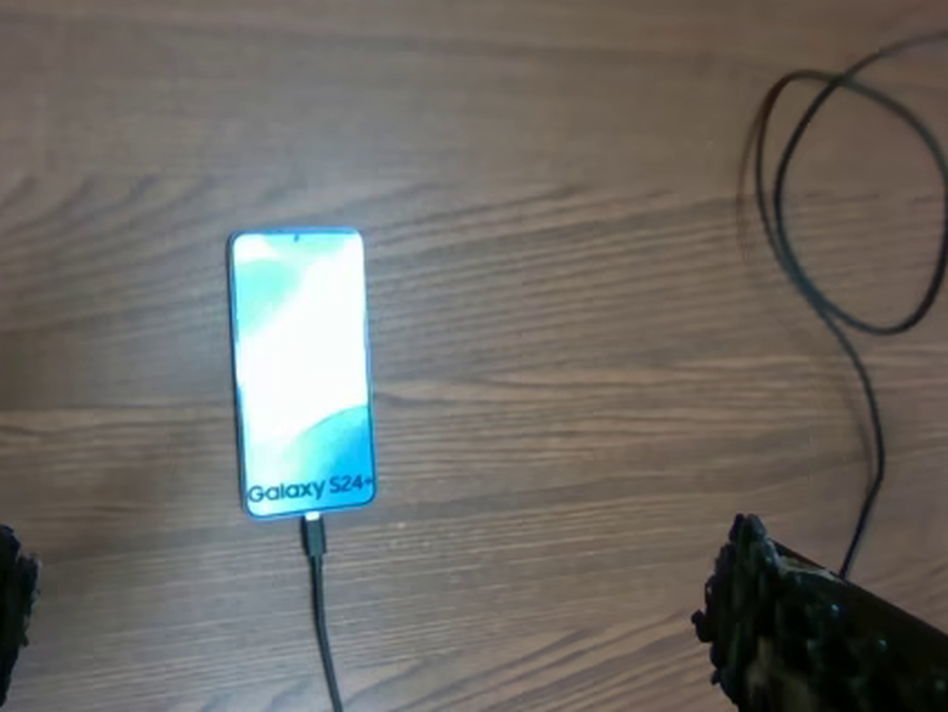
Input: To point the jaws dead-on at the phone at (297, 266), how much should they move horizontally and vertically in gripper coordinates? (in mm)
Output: left: 47 and down: 86
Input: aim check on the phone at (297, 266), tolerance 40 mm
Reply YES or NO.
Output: NO
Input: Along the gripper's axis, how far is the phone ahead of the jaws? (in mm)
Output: 309
